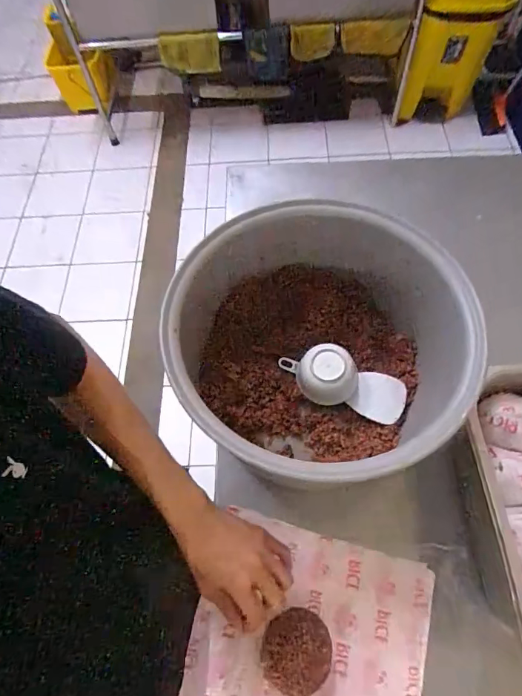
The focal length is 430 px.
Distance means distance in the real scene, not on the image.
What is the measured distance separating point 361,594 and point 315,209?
1.629 feet

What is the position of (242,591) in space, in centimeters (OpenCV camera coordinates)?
(-1.9, 25.0, 44.0)

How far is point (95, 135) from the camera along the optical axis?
7.745 ft

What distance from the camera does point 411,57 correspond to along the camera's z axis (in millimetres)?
2086

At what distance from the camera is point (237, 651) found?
1.710ft

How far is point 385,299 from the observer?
2.033 feet

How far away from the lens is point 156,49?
197.8 centimetres

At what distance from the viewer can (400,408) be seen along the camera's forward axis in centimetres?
61.7

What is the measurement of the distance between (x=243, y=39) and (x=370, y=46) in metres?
0.61

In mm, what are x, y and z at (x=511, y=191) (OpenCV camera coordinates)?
(550, -344, 935)

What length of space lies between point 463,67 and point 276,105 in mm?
1018

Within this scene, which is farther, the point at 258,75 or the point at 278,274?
the point at 258,75

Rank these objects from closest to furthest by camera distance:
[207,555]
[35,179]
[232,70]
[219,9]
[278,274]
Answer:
1. [207,555]
2. [278,274]
3. [219,9]
4. [232,70]
5. [35,179]

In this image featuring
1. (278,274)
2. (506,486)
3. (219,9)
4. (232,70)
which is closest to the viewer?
(506,486)

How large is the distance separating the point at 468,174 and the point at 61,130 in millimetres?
2306

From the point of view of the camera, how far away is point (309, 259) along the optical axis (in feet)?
1.98

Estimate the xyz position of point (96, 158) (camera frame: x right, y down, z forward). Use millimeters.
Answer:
(-904, -1039, 2337)

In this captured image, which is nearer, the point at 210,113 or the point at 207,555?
the point at 207,555

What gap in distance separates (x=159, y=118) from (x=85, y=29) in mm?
497

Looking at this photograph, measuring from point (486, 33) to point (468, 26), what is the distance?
176 millimetres

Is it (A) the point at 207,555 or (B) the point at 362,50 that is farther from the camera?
(B) the point at 362,50

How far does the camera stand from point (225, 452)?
23.09 inches

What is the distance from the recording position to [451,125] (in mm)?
2195
